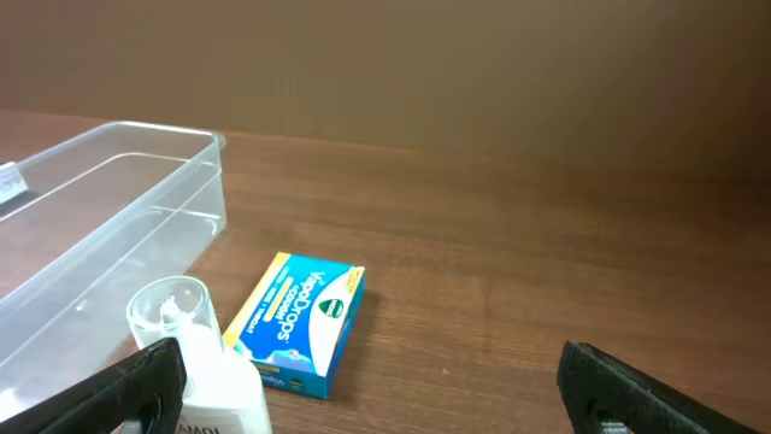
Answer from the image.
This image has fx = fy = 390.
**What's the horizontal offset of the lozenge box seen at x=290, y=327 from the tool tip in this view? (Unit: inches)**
Left 2.6 inches

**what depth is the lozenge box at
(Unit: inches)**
11.1 inches

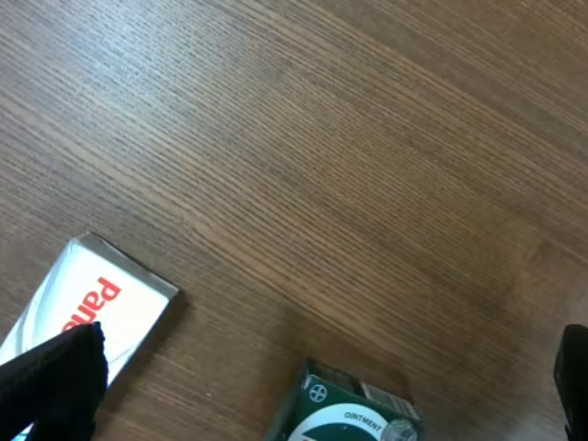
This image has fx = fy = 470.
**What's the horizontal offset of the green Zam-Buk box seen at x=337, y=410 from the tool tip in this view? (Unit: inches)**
Right 0.1 inches

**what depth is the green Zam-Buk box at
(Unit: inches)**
8.3 inches

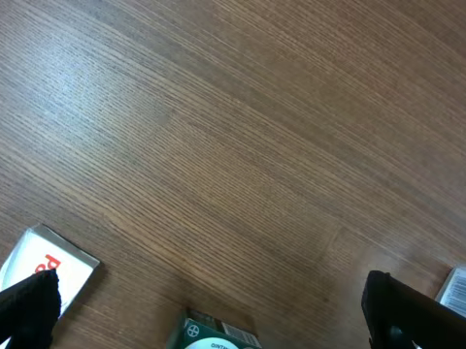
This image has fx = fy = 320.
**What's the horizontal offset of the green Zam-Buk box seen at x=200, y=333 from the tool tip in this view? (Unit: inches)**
Left 0.3 inches

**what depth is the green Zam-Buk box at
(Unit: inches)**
8.4 inches

